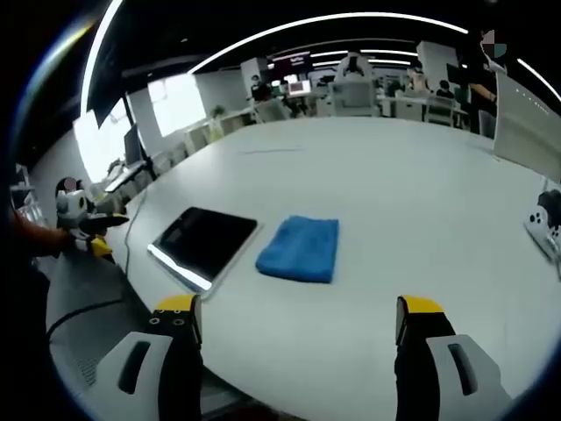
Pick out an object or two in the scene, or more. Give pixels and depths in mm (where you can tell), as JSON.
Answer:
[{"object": "mirror", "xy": [201, 242]}, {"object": "cloth", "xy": [301, 249], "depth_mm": 233}]

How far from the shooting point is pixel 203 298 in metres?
0.208

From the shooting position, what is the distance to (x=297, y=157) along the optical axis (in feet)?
1.722

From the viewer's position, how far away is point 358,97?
5.251 ft

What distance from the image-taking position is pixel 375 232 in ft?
0.808

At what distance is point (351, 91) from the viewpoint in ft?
5.189

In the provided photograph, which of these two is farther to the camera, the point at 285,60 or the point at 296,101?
the point at 296,101

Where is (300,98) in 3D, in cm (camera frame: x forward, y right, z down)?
(272.2, 18.4, -198.8)

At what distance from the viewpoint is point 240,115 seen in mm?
3776

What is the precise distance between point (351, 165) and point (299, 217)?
0.763ft

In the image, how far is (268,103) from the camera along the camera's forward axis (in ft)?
5.772

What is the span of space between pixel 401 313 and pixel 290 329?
122 mm

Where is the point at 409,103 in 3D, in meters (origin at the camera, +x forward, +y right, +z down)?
(1.861, 1.708, -1.573)

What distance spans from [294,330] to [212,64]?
6.471 m

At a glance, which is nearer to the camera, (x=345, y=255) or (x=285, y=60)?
(x=345, y=255)

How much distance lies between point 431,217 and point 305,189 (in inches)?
9.74

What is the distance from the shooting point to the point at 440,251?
0.190 m

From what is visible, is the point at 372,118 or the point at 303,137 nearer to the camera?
the point at 303,137
